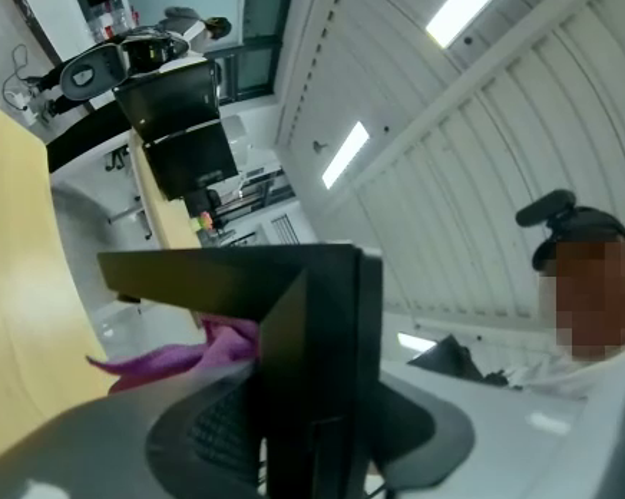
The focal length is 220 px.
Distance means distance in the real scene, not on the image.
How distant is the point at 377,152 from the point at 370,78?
75.5 cm

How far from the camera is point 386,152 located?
1.84 metres

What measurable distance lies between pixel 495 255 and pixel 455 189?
24.44 inches

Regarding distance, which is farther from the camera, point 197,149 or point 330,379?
point 197,149

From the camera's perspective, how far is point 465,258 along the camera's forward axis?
1719 millimetres

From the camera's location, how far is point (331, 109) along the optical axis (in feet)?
8.06

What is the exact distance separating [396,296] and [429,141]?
201.2 centimetres

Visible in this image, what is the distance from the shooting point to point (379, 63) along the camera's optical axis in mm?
1588

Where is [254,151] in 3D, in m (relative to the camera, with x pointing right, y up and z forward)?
(-1.079, 1.861, 3.800)

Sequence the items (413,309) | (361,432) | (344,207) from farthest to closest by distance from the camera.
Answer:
(344,207) → (413,309) → (361,432)

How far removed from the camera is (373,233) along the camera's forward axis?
2824 mm

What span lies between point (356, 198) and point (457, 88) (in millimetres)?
1856

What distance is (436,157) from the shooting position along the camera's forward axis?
1.59 m

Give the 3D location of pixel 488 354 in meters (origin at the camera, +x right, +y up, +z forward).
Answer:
(1.770, -1.035, 1.697)

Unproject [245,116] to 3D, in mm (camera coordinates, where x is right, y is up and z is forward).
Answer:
(-1007, 2055, 2958)

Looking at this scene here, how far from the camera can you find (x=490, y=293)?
5.134 ft

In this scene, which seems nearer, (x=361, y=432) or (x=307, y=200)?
(x=361, y=432)

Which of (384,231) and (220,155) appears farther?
(384,231)

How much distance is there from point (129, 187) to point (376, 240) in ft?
10.69

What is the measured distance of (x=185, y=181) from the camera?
107.9 cm

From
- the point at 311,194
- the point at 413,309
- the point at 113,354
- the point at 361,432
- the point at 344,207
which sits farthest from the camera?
the point at 311,194

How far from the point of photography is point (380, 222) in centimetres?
260.8

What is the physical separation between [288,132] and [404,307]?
137.61 inches
